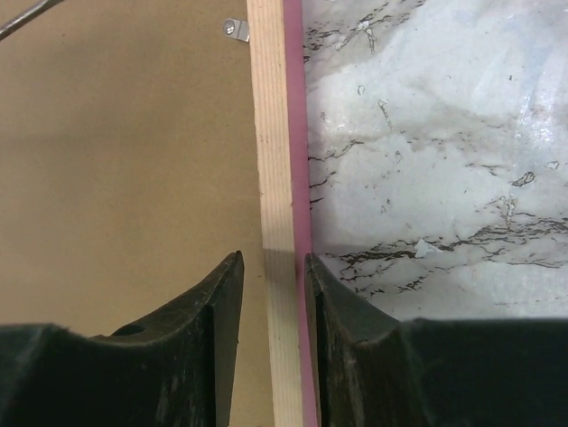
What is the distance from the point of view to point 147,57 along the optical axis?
0.173 meters

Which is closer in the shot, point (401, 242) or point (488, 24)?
point (488, 24)

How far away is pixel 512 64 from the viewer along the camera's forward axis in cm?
12.1

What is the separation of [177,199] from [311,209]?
2.77 inches

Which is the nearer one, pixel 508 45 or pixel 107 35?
pixel 508 45

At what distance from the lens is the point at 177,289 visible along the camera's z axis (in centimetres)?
19.3

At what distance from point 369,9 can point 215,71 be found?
70 mm

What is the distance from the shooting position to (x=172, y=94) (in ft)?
0.561

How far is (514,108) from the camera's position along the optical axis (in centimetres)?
12.3

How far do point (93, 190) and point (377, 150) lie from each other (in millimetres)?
163

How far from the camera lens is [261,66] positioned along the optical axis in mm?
138

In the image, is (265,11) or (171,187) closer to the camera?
(265,11)

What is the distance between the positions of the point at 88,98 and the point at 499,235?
212 mm

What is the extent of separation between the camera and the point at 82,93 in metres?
0.196

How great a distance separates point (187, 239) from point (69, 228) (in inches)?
3.73

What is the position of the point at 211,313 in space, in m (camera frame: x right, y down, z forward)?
(-0.018, 0.026, 0.090)

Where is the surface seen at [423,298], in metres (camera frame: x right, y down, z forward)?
(0.059, 0.036, 0.148)

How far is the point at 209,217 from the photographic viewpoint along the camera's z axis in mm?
175

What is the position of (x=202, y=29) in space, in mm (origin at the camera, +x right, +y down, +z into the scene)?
(-36, -82, 158)

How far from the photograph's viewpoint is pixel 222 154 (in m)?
0.165

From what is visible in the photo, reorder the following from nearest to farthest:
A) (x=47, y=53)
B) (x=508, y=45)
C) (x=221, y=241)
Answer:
(x=508, y=45)
(x=221, y=241)
(x=47, y=53)

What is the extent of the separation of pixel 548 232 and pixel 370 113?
7.9 centimetres

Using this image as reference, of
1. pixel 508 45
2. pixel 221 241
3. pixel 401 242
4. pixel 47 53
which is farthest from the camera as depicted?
pixel 47 53
